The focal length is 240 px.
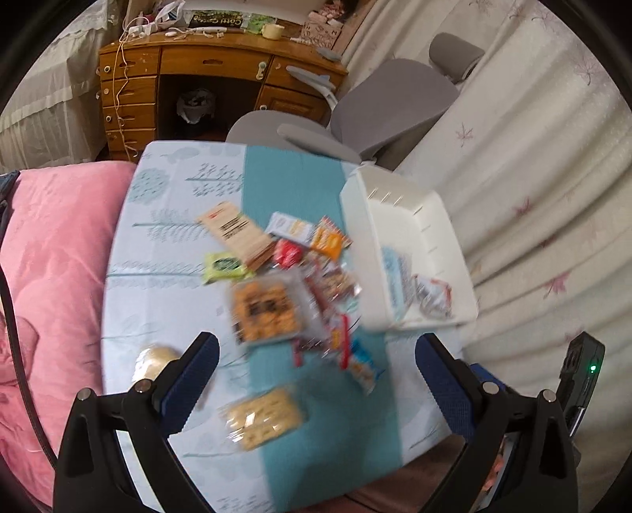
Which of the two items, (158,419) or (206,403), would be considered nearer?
(158,419)

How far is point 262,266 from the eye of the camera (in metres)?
0.350

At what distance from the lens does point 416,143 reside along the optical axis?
608mm

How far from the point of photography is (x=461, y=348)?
47.0 cm

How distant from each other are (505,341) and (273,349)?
0.473 meters

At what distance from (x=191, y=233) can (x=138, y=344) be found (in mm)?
187

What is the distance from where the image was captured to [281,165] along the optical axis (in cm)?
48.0

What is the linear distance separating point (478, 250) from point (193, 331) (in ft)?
1.905

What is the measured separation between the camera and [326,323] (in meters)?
0.348

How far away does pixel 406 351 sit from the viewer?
40.7 centimetres

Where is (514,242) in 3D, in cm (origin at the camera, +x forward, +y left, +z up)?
(35.2, -38.6, 5.0)

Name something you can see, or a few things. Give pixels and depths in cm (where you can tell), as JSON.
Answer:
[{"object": "wooden desk", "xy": [190, 79], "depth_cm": 104.3}, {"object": "pink quilt", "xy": [59, 257]}, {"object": "white bin", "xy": [435, 221], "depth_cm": 53.3}, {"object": "grey chair", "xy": [379, 107], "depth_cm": 67.3}, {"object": "cracker pack", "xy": [263, 418], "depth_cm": 25.0}, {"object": "blue packet", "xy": [365, 367], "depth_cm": 33.9}]

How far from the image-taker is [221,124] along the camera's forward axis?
4.507ft

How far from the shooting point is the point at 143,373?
22.3 centimetres

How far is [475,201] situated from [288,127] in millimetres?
474

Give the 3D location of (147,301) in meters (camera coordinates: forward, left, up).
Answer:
(0.276, 0.231, -0.046)

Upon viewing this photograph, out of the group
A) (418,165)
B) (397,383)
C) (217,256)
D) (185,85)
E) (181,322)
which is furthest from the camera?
(185,85)

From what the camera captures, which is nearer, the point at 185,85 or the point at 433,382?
the point at 433,382
